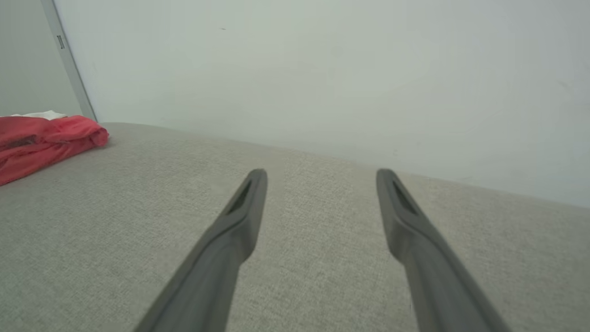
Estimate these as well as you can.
**Give the depth of the garment at (19, 136) relative to the camera. Measure in centimeters. Reply in plain English.**
The estimated depth of the garment at (19, 136) from the camera is 35.7 centimeters.

**Determine whether the pale wall at (353, 62) is positioned at a distance of less than 82 centimeters from the camera. (Y/N)**
Y

**How far away does the surface at (546, 92) sit from the point where this was shot in centimeters? Reply in plain English.**
The z-distance from the camera to the surface at (546, 92) is 37.3 centimeters.

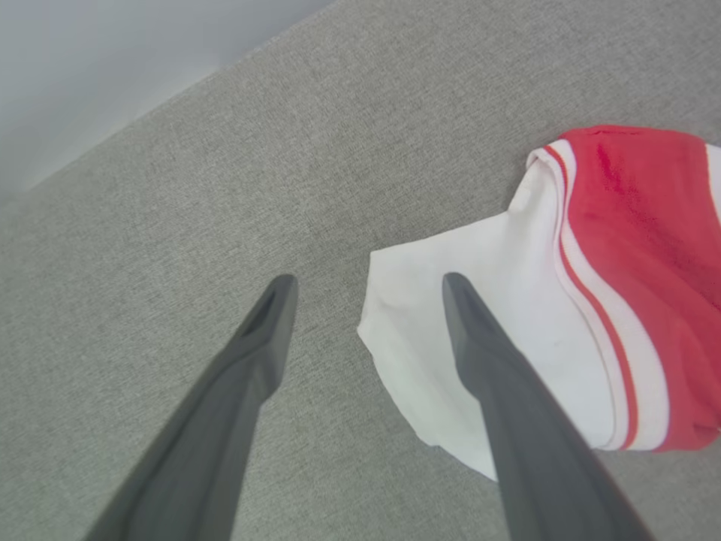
**Give the depth of the white sleeve at (431, 361) relative to the camera. Measure in centimeters. Reply in plain English.**
The estimated depth of the white sleeve at (431, 361) from the camera is 16.7 centimeters.

**Determine whether the surface at (460, 134) is positioned at a distance of less than 10 centimeters from the camera. (Y/N)**
N

**How far away does the surface at (447, 180) sit from the point where this was shot in centimeters? Reply in plain English.**
The z-distance from the camera to the surface at (447, 180) is 17.9 centimeters.

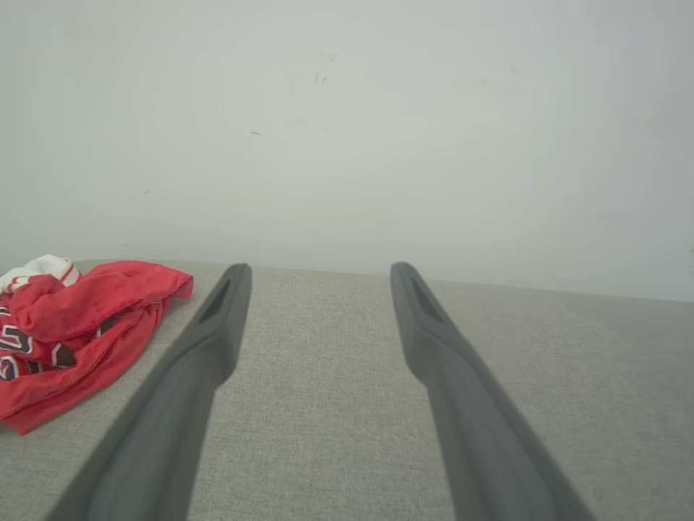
**Give the depth of the surface at (573, 441) relative to the camera. Measure in centimeters. Reply in plain English.**
The estimated depth of the surface at (573, 441) from the camera is 27.0 centimeters.

**Determine whether the garment at (60, 332) is positioned at a distance of less than 60 centimeters from the camera. (Y/N)**
Y

**How far away does the surface at (272, 303) sit from the point where this was shot in centimeters? Reply in plain English.**
The z-distance from the camera to the surface at (272, 303) is 40.3 centimeters.

